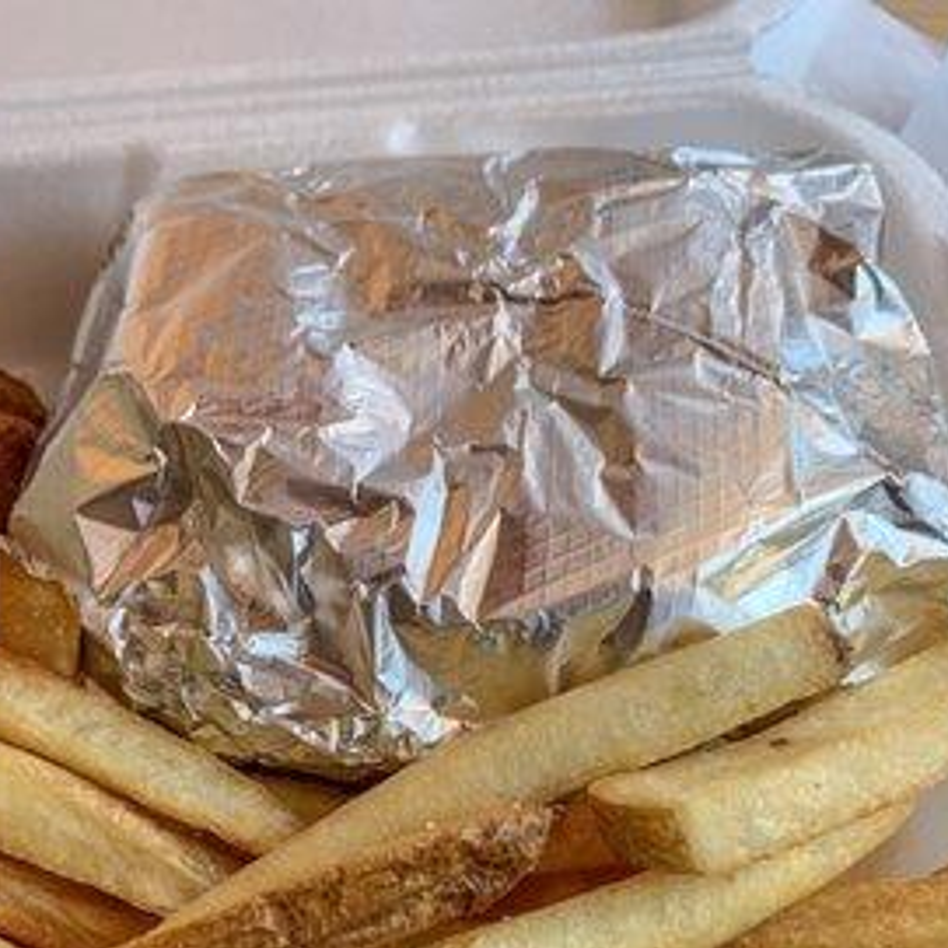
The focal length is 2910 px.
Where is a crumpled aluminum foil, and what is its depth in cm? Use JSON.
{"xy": [487, 439], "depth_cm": 41.6}
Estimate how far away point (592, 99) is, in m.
0.50
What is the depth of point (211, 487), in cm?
41.7
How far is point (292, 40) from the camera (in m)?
0.52
